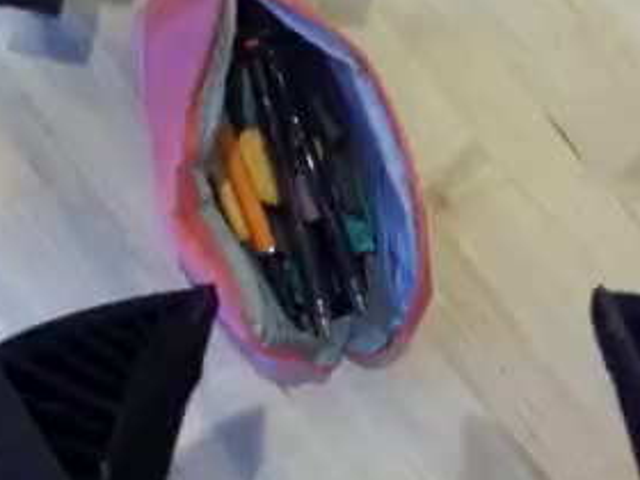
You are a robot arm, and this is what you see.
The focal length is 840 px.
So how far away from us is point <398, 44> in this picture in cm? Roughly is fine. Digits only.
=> 47
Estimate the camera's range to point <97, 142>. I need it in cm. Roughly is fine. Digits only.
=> 44
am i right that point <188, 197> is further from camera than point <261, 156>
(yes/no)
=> No.
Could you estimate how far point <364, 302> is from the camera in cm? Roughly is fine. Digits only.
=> 40
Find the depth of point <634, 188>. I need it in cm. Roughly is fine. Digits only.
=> 46
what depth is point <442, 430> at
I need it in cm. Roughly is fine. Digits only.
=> 42
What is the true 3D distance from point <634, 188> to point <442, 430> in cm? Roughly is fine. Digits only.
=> 18
